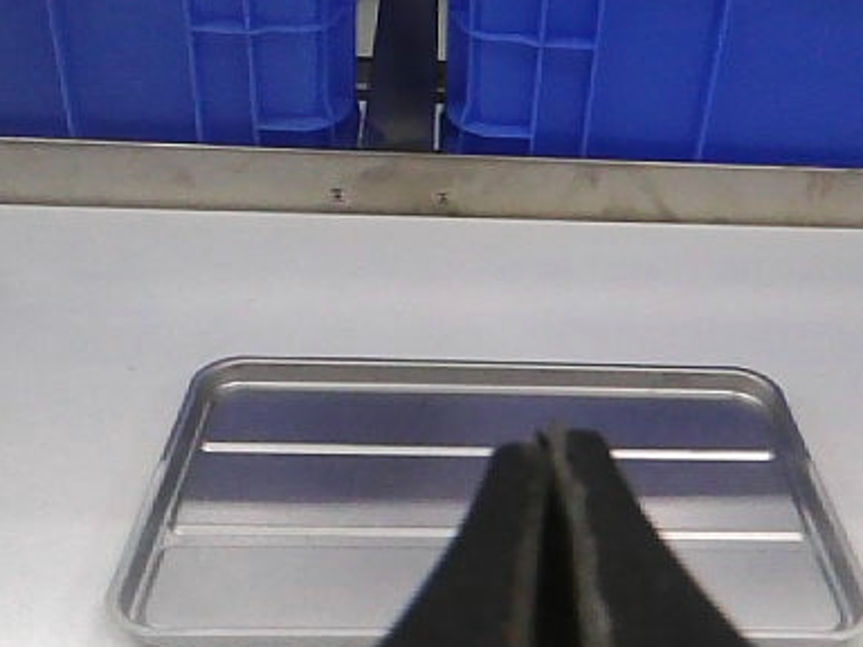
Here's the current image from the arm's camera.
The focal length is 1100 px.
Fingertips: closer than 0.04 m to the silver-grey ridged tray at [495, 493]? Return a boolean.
true

